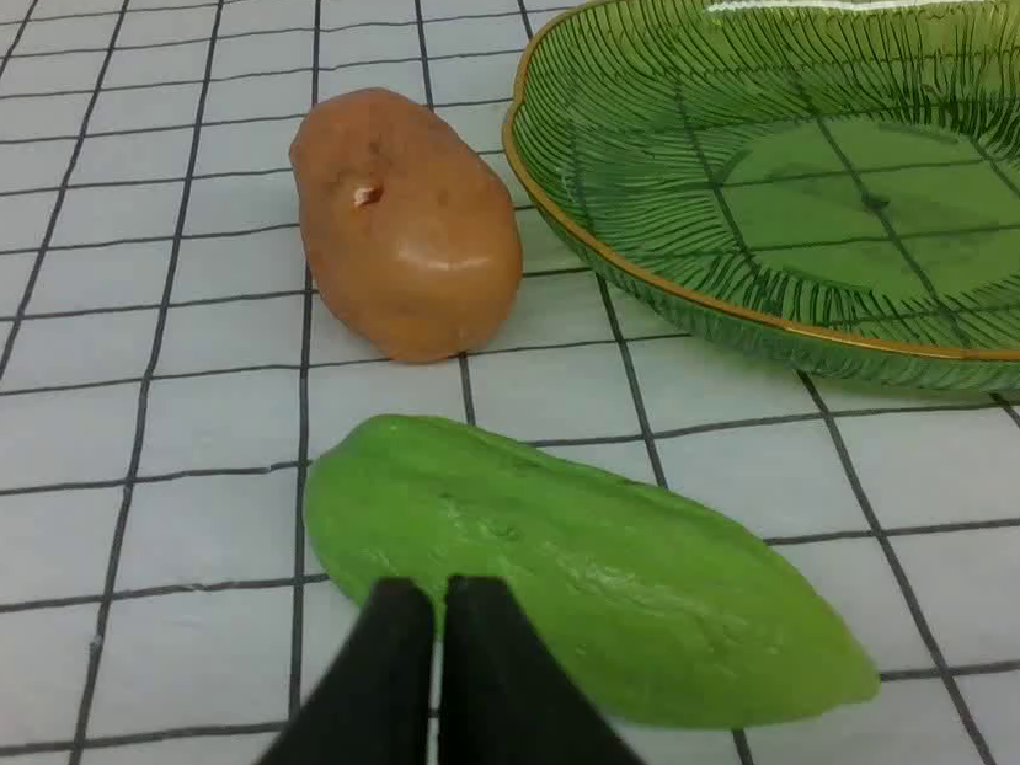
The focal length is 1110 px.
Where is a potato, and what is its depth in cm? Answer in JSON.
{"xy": [409, 223], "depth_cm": 29.7}
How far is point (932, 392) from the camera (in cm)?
31.1
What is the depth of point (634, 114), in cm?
42.2
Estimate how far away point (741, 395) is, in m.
0.316
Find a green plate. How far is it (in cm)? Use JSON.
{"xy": [607, 210], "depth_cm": 38.3}
